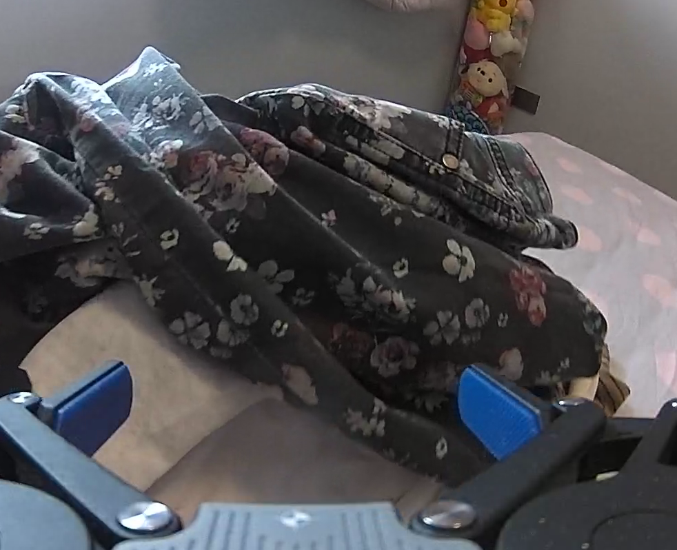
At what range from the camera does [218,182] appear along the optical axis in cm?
19.8

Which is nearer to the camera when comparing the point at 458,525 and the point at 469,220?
the point at 458,525

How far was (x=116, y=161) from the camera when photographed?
187mm

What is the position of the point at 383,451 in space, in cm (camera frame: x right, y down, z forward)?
(1.8, 6.9, 19.4)

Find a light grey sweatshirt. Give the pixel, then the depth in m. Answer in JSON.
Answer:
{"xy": [183, 386], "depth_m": 0.195}

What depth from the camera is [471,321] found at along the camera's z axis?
21.3 cm

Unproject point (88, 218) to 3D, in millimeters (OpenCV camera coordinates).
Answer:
(-95, -21, 179)

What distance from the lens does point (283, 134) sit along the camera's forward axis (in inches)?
8.89

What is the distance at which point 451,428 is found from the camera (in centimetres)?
22.1

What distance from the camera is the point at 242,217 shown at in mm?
197

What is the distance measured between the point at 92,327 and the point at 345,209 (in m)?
0.114

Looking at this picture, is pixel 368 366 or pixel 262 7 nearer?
pixel 368 366

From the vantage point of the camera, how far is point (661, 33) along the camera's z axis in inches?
54.23

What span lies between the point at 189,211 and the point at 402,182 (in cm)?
10.1

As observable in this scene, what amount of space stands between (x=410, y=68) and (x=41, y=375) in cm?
178.8

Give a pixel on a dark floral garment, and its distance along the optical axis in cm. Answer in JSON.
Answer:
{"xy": [280, 249], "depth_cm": 19.9}

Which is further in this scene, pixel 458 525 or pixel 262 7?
pixel 262 7

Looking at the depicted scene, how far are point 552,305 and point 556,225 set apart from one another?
55mm

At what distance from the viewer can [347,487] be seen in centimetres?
22.6
